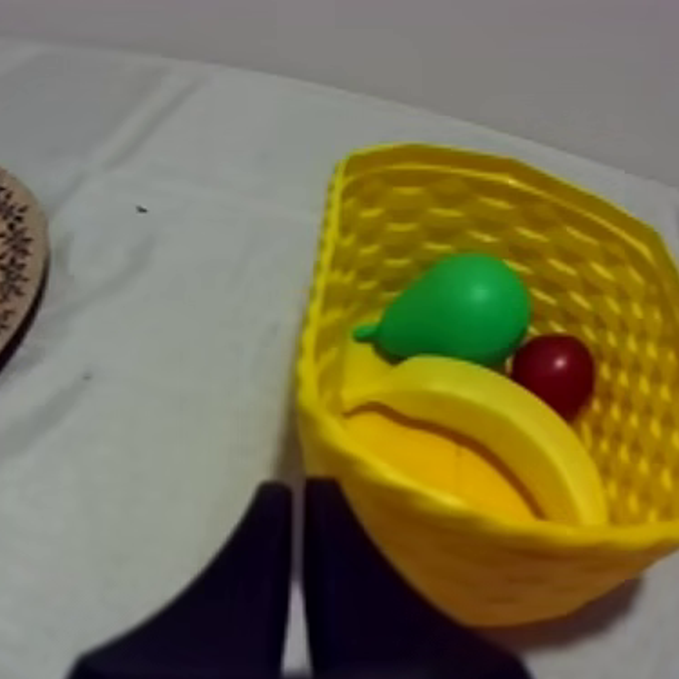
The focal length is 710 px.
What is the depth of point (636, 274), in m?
0.349
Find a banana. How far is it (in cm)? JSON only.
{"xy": [442, 392], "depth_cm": 33.9}
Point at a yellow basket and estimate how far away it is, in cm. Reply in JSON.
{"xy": [426, 201], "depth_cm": 35.8}
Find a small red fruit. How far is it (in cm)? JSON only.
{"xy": [553, 370], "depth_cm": 34.5}
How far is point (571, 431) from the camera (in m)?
0.324
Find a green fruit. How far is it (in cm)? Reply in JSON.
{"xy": [455, 317], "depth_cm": 34.6}
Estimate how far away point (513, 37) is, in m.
0.565
